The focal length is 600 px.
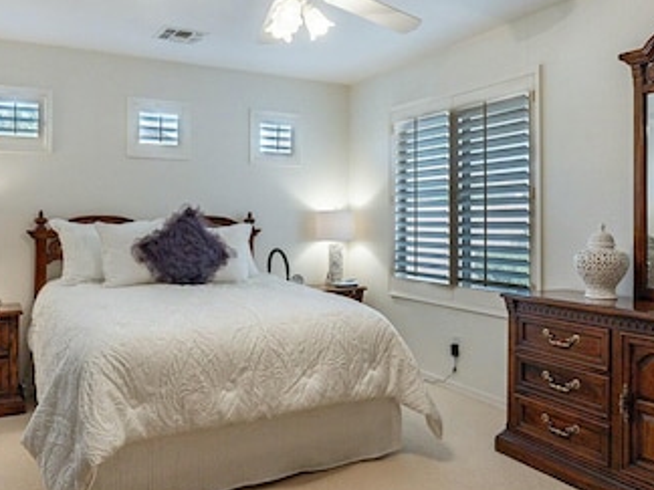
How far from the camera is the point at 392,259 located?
17.4 ft

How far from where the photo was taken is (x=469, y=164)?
4.40m

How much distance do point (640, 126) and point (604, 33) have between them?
24.5 inches

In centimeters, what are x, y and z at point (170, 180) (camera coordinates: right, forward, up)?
(-132, 507, 55)

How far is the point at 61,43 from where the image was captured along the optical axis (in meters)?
4.53

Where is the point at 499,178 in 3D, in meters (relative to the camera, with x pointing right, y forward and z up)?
(1.19, 4.14, 0.47)

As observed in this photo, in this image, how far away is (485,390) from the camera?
430 cm

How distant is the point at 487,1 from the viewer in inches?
141

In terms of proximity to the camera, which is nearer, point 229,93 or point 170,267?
point 170,267

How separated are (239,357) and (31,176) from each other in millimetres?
2757

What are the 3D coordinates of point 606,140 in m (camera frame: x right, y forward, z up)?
(1.59, 3.41, 0.60)

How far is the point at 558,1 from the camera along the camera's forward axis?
360cm

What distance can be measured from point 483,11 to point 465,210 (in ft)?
4.62

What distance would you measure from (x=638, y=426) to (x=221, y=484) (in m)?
1.92

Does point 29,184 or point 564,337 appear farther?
point 29,184

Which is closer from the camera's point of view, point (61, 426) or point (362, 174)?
point (61, 426)

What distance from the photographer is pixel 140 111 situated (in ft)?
16.2

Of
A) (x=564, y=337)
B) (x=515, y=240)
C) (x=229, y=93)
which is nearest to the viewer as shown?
(x=564, y=337)

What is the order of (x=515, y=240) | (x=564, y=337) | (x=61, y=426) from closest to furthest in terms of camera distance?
(x=61, y=426) < (x=564, y=337) < (x=515, y=240)

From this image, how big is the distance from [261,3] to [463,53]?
64.7 inches

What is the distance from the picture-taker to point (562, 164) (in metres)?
3.70

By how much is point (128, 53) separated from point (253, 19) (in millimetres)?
1435

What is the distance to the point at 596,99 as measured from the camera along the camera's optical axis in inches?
136
